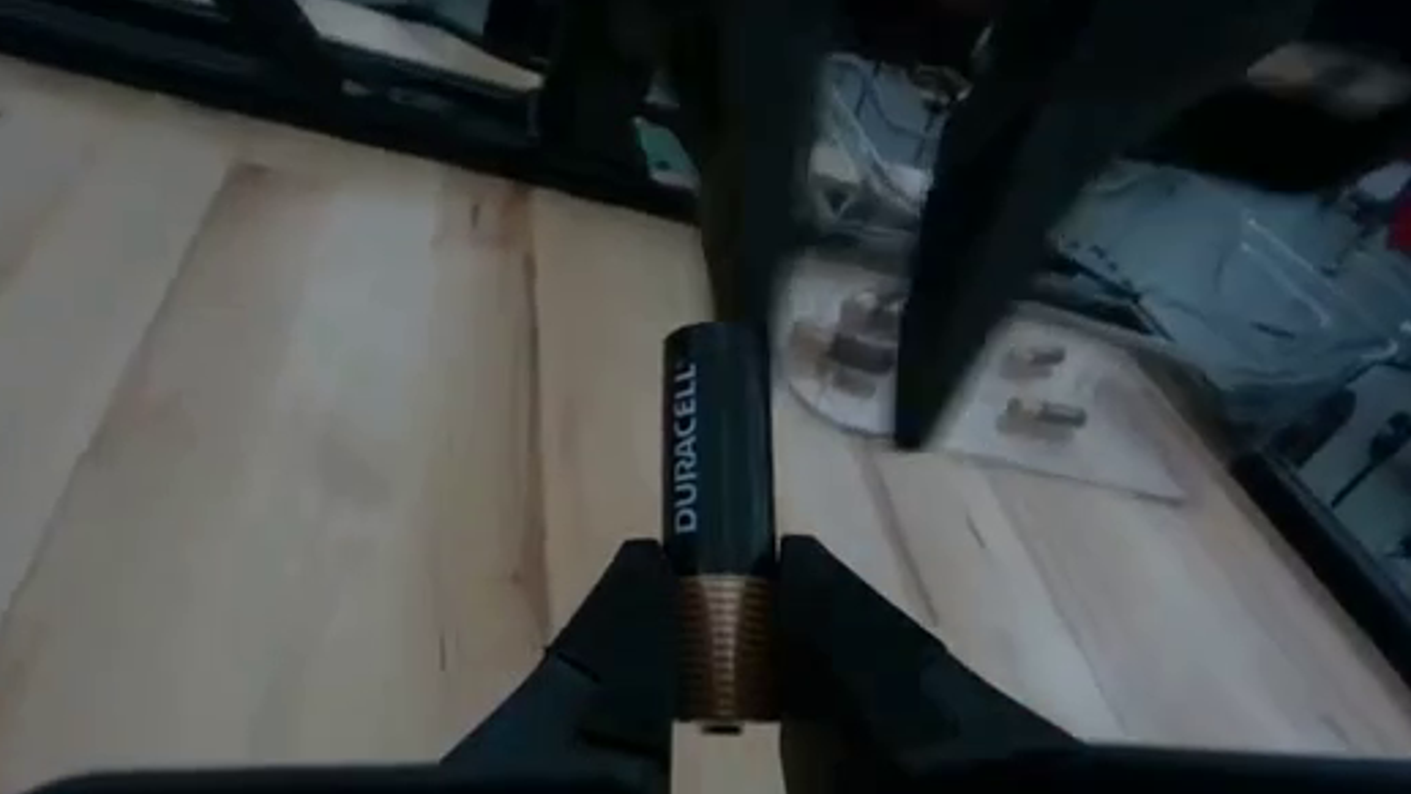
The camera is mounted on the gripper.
> How long is it, the black-and-copper Duracell battery? Round it. Answer in a sentence.
The overall length of the black-and-copper Duracell battery works out to 5 cm.
> How far from the camera would you say the black-and-copper Duracell battery is? Round it. Answer in a sentence.
The picture puts the black-and-copper Duracell battery at a depth of 10 cm.
